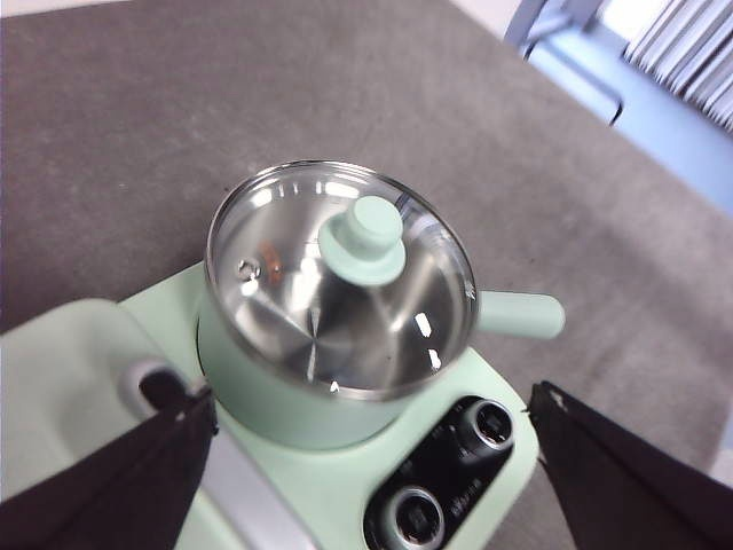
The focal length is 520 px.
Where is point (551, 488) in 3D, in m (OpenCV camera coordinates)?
(0.141, 0.171, 0.418)

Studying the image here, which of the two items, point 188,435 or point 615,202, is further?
point 615,202

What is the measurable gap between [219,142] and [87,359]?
0.301 m

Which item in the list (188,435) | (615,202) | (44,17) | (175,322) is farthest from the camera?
(615,202)

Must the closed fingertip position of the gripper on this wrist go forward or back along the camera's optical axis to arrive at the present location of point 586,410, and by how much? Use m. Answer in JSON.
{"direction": "back", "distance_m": 0.020}

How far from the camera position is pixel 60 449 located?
245mm

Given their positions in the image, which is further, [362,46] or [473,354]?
[362,46]

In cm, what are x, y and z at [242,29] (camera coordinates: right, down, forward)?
(-16.2, -30.0, 63.7)

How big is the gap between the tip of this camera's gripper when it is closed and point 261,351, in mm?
138

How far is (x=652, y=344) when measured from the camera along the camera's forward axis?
1.813 ft

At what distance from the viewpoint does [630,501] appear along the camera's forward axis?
8.2 centimetres

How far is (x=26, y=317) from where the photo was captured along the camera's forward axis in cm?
36.2

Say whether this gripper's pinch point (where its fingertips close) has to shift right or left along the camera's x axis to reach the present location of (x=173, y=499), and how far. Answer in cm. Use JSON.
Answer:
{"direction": "left", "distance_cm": 4.0}

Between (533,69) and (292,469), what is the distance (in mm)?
746

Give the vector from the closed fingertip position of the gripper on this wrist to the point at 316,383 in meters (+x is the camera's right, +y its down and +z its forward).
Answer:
(-0.029, 0.022, 0.125)

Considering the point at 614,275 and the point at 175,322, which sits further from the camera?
the point at 614,275

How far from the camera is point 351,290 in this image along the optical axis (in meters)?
0.277

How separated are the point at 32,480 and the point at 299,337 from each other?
134mm

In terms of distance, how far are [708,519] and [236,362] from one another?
0.751 ft

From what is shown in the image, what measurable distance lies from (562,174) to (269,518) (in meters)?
0.591

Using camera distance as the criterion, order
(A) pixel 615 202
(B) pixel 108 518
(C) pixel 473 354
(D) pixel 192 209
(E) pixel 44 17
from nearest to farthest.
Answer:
(B) pixel 108 518 → (C) pixel 473 354 → (D) pixel 192 209 → (E) pixel 44 17 → (A) pixel 615 202

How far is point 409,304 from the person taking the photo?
0.298 m

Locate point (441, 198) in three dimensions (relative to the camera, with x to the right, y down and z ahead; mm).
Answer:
(74, -86, 579)

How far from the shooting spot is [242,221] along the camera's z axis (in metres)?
0.289

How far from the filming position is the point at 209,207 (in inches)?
18.36

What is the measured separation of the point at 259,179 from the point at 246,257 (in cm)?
5.2

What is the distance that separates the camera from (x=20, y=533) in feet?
0.227
